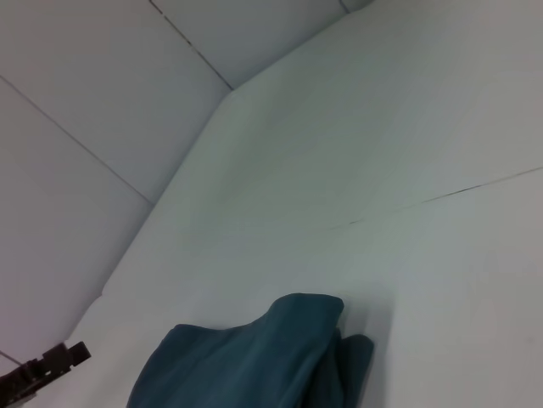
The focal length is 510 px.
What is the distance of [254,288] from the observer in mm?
564

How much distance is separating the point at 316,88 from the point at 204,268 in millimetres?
356

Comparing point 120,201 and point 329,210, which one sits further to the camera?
point 120,201

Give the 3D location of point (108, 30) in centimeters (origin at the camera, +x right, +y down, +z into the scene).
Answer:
(-34.5, -36.0, 106.3)

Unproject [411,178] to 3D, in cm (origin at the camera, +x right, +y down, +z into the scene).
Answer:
(13.0, -2.7, 49.5)

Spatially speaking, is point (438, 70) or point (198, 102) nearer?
point (438, 70)

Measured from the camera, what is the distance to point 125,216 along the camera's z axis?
3.379 ft

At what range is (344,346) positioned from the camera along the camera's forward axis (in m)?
0.406

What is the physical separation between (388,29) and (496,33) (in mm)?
255

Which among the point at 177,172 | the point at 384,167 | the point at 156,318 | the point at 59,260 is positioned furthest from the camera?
the point at 177,172

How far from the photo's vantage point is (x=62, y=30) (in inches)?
39.28

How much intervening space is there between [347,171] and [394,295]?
0.706 feet

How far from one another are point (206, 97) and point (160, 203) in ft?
1.019

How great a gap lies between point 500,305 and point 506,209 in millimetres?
85

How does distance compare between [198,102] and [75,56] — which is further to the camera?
[198,102]

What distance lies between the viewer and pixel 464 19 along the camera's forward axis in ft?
2.106

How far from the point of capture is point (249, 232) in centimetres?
66.4

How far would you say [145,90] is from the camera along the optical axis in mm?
1106

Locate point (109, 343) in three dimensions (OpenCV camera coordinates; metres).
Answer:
(-0.243, 0.200, 0.754)

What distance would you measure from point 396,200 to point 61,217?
0.680 m

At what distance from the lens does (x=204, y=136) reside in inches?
44.86

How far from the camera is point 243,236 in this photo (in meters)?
0.669

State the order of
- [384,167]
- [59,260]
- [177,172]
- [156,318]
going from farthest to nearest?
[177,172] → [59,260] → [156,318] → [384,167]
